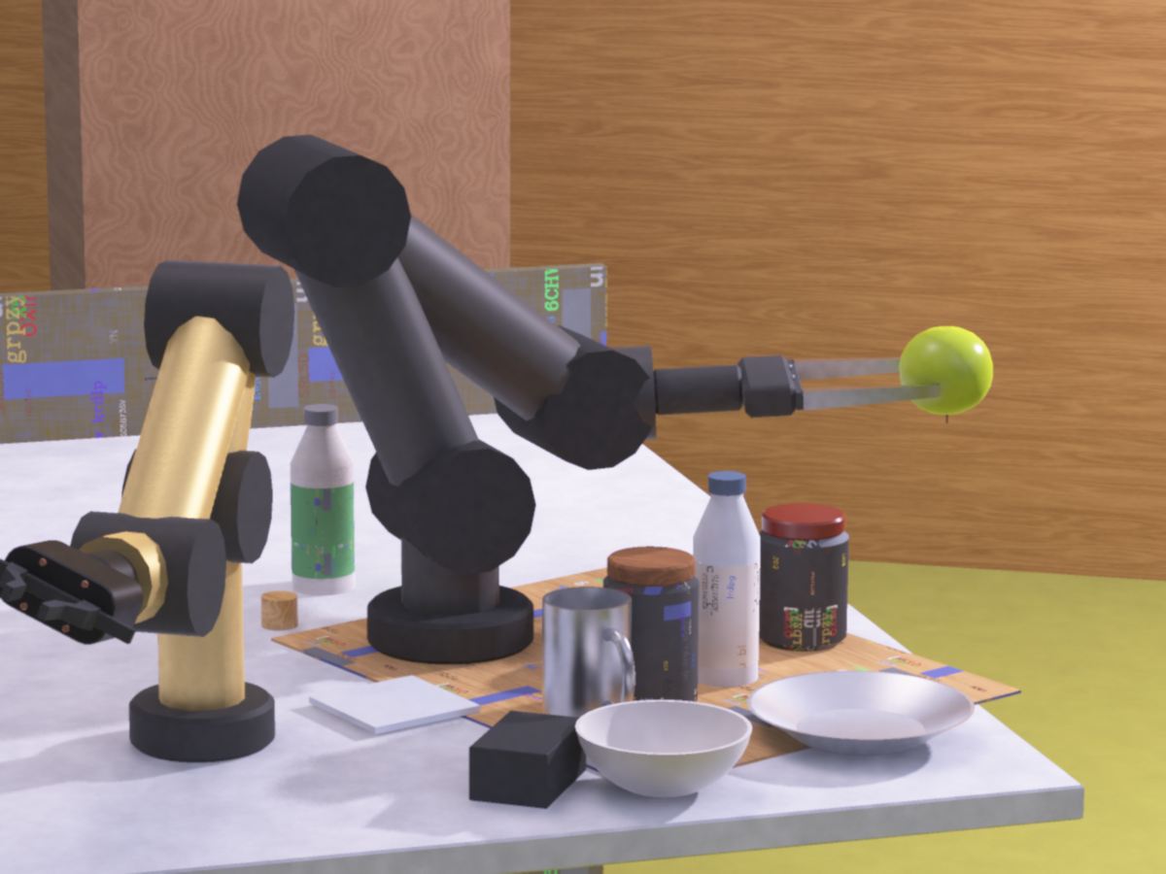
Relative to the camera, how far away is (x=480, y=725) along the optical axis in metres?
2.889

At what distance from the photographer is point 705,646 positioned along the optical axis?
117.27 inches

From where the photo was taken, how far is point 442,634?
3028 mm

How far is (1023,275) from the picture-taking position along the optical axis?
563.2 centimetres

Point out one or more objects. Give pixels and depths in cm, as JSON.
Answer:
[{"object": "bottle", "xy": [322, 507], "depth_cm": 322.9}, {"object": "jar", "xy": [660, 619], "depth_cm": 287.9}]

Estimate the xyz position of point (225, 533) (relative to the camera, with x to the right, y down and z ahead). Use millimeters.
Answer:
(-266, 72, 2761)

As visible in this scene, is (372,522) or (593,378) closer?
(593,378)

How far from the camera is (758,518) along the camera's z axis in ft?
19.086

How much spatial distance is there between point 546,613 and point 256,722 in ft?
0.778

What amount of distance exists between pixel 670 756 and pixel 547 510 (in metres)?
0.889

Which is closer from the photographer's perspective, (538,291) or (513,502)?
(513,502)

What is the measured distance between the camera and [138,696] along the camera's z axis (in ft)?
9.328

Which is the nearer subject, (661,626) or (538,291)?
(661,626)

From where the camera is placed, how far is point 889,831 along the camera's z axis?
2719 millimetres

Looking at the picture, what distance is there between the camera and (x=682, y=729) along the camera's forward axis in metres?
2.789

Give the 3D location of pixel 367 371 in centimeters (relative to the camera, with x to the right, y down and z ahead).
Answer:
(-17.4, -5.3, 298.6)

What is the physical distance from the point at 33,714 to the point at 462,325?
479mm

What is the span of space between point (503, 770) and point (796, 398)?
23.95 inches
